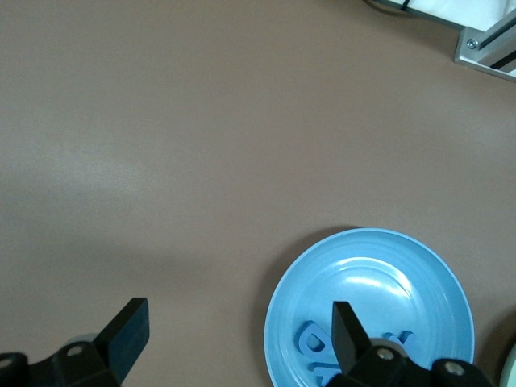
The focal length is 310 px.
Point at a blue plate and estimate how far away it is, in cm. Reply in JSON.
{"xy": [407, 298], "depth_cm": 31.0}
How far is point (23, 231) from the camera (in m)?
0.299
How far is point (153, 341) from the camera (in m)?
0.297
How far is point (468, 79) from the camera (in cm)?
34.5
